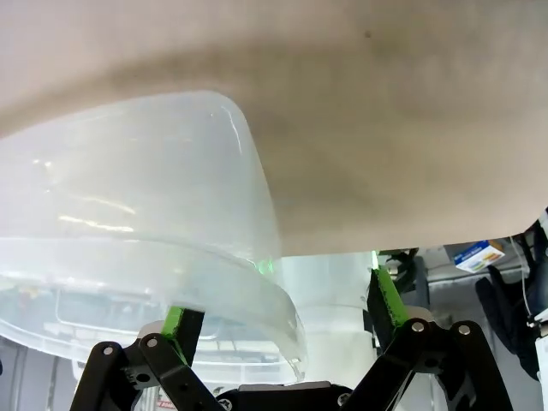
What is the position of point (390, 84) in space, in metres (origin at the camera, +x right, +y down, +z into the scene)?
(0.052, -0.059, 0.129)

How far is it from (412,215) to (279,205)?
9.2 centimetres

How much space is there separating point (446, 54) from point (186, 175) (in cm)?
14.0

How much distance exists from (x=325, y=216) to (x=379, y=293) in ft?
0.298

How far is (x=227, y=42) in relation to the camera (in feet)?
0.380

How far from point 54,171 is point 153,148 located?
7.2cm

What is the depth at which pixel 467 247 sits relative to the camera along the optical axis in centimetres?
118.4

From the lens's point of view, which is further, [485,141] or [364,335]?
[364,335]

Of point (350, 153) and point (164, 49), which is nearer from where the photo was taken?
point (164, 49)

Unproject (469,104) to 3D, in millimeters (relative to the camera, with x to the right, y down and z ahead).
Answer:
(99, -55, 132)

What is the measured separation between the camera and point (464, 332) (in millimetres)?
86

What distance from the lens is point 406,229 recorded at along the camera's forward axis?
0.696ft

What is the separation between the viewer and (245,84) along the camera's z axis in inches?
5.20

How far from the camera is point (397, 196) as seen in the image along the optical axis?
0.187m

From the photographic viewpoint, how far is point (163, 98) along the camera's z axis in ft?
0.448

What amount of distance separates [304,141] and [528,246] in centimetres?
241.8

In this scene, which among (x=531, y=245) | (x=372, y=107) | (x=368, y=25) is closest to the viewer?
(x=368, y=25)

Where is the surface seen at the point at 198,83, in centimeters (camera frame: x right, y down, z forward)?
(-3.7, -5.9, 13.2)

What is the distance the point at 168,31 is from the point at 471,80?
5.57 inches

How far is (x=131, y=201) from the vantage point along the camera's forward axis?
159mm

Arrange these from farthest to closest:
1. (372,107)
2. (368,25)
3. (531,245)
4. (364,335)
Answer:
1. (531,245)
2. (364,335)
3. (372,107)
4. (368,25)

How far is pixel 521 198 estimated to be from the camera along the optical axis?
182mm
